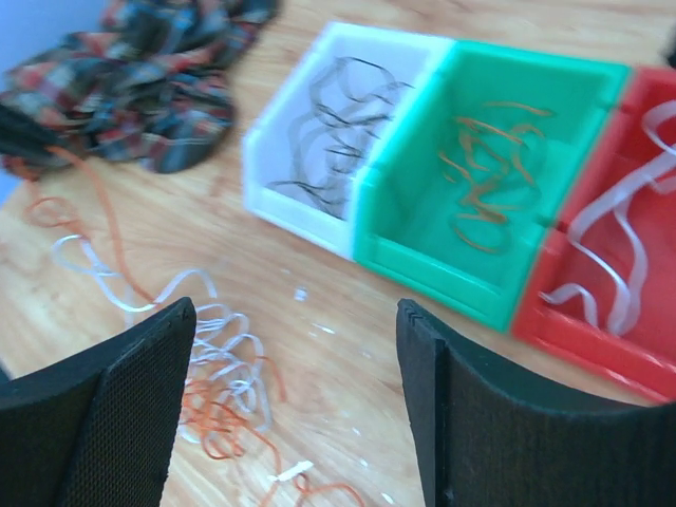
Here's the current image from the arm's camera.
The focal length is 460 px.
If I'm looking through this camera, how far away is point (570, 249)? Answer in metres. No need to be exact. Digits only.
0.28

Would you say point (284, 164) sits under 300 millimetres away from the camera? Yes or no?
No

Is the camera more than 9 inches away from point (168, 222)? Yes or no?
Yes

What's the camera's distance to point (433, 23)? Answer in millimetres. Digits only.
476

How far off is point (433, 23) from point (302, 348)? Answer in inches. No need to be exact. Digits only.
14

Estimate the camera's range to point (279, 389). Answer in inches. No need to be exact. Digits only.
14

